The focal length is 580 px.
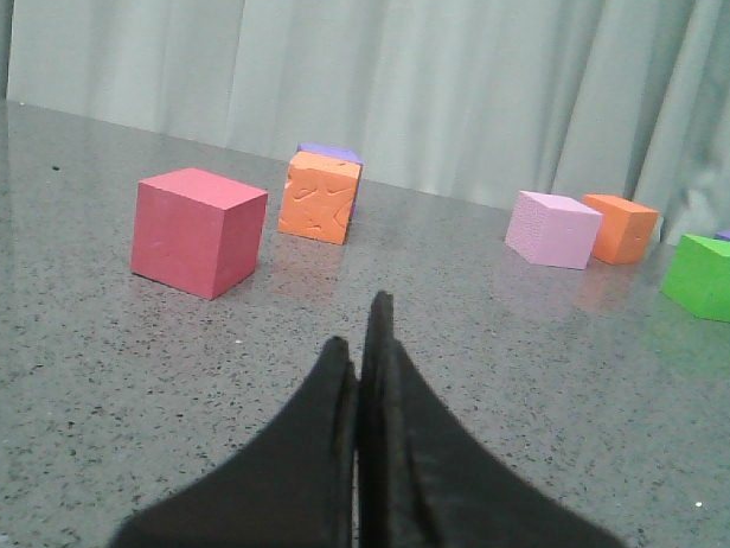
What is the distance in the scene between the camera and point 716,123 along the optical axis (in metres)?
0.750

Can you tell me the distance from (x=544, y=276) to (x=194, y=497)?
0.520 m

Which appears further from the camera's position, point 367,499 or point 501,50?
point 501,50

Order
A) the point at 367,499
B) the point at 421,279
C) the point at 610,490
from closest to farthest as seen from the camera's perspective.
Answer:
the point at 367,499 → the point at 610,490 → the point at 421,279

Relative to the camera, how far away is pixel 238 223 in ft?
1.203

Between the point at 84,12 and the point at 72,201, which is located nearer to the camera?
the point at 72,201

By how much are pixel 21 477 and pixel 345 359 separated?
16.4cm

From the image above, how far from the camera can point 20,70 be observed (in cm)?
76.2

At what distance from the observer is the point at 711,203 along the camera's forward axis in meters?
0.777

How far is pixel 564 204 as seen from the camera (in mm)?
579

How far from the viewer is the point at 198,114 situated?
2.519ft

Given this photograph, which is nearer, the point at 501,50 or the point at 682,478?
the point at 682,478

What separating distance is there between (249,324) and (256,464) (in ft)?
0.925

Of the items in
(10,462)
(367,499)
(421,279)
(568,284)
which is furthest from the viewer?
(568,284)

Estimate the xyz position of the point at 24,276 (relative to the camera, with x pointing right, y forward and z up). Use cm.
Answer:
(-20.0, 34.6, -0.1)

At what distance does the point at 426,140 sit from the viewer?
0.768m

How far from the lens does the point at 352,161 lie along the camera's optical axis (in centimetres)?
55.4

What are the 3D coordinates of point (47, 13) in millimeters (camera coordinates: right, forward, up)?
(-405, 737, 332)

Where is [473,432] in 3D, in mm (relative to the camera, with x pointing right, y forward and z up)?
(54, 294, -79)

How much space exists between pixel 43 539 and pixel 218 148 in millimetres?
636

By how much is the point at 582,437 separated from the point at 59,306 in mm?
290

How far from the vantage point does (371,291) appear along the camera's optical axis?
17.01 inches

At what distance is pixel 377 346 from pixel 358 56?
68.5 cm
